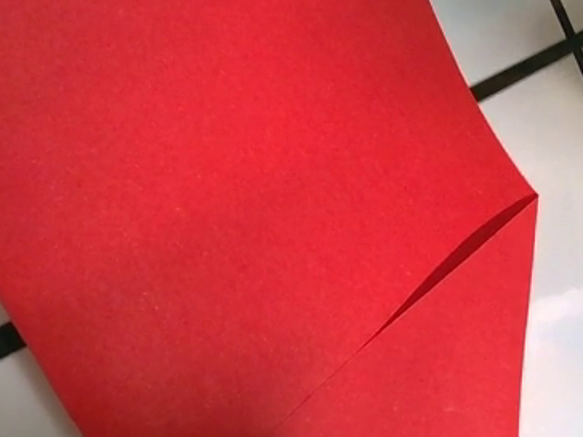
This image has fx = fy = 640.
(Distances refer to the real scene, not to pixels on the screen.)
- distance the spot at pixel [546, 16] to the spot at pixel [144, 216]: 107 mm
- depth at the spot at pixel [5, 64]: 87 mm
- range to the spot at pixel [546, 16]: 147 mm
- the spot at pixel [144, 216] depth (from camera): 91 mm
